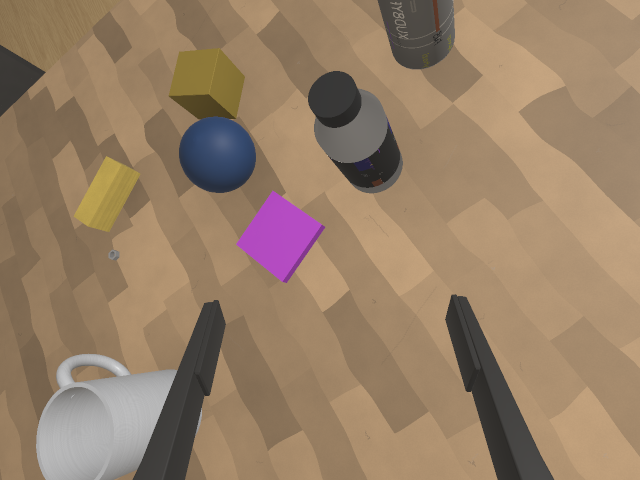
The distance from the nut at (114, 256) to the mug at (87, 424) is 16 cm.
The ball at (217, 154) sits 33 cm from the camera.
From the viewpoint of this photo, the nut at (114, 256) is 41 cm away.
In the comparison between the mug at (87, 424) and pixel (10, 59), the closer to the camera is the mug at (87, 424).
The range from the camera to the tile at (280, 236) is 35 cm.
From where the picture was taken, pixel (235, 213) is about 38 cm away.
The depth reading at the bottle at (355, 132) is 25 cm.
